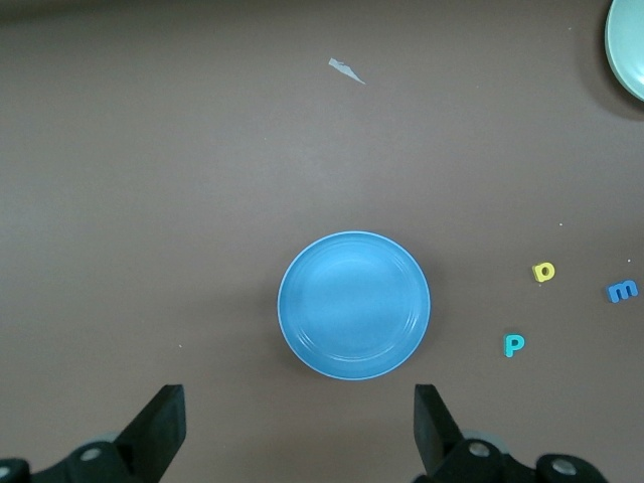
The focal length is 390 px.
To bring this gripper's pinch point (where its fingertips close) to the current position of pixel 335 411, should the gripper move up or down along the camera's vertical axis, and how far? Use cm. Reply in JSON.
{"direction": "down", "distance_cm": 16.7}

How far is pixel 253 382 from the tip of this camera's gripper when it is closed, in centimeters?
40.2

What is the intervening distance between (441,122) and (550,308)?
294 mm

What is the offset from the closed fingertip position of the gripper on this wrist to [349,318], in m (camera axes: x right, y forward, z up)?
(0.043, 0.358, -0.035)

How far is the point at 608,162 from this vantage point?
1.688 ft

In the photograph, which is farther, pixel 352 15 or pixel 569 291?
pixel 569 291

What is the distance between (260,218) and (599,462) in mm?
586

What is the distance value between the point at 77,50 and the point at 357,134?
375mm

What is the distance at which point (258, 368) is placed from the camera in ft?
1.752

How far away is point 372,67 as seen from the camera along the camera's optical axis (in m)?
0.501

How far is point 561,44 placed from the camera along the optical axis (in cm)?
50.1

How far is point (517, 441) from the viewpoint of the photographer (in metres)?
0.545

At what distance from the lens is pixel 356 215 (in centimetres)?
51.8

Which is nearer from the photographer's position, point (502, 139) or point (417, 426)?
point (417, 426)

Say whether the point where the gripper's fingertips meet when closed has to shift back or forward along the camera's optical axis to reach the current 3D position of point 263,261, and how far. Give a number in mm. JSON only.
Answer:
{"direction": "forward", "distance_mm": 357}

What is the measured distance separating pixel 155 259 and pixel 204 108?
0.209m

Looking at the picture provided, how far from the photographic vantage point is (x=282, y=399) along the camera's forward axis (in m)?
0.538

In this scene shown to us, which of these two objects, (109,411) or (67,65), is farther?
(109,411)

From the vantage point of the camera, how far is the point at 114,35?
1.624ft

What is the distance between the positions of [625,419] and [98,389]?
73.8 centimetres

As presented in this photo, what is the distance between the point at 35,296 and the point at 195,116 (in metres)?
0.326

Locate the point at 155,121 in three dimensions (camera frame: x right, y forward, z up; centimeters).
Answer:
(-22.1, 50.5, 16.2)

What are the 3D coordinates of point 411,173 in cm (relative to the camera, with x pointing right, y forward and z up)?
(11.3, 51.3, 9.5)

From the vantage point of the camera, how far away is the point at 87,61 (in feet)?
1.633

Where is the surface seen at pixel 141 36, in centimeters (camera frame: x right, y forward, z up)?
(-23.6, 49.6, 26.8)
